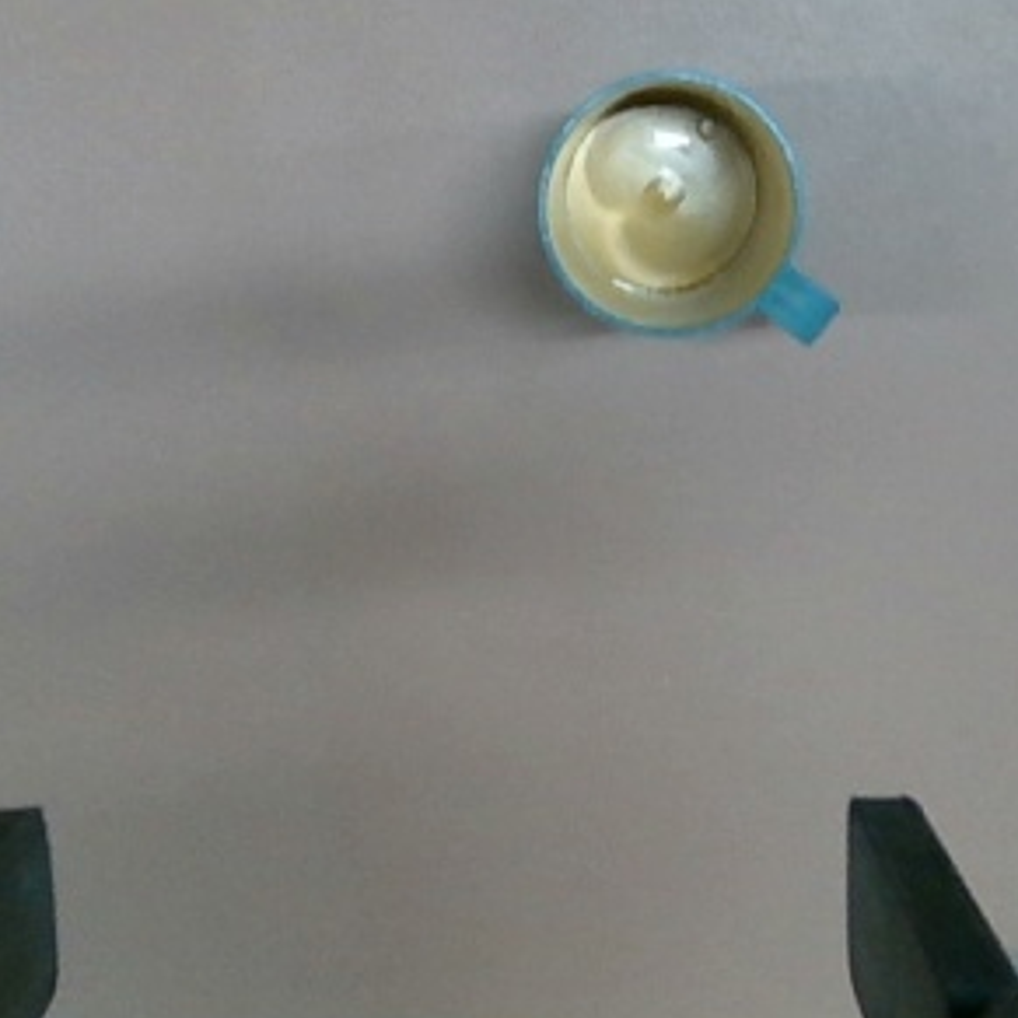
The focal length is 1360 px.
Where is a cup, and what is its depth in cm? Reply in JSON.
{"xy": [666, 180], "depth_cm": 50.5}
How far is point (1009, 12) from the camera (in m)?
0.492
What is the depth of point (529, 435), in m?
0.528
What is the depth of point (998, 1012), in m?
0.108
